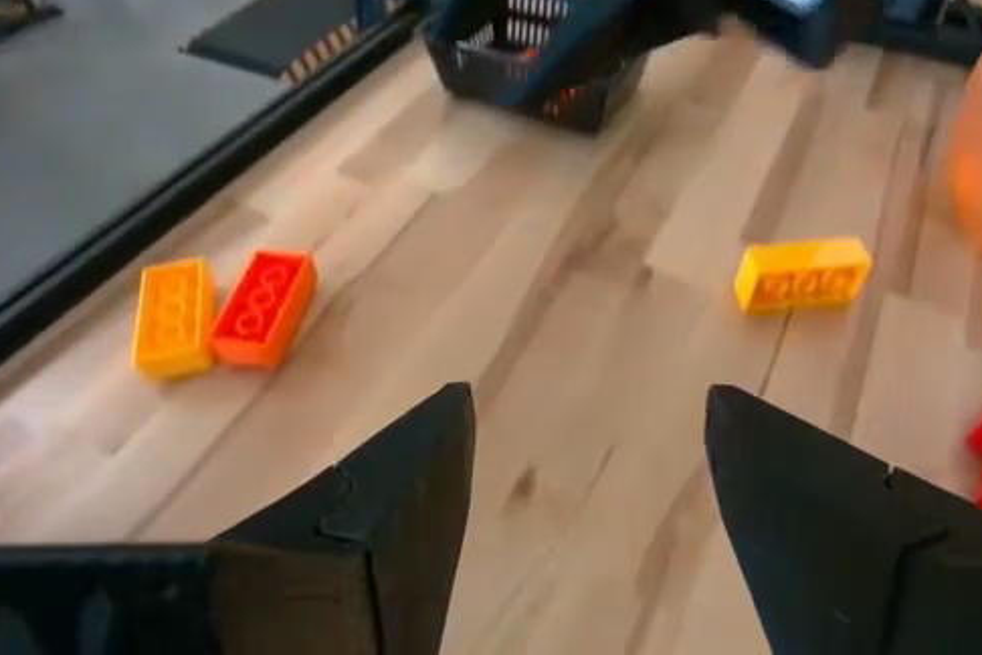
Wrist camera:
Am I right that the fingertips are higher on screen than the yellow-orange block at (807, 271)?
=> no
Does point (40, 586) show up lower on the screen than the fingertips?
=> yes
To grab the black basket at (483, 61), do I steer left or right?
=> left
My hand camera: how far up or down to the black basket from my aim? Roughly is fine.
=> up 5 centimetres
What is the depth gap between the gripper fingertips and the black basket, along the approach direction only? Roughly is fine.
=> about 39 centimetres
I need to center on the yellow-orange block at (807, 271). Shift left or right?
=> right
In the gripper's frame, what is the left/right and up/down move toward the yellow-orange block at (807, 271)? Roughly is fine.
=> right 13 centimetres, down 5 centimetres
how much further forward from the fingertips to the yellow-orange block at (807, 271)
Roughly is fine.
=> about 23 centimetres
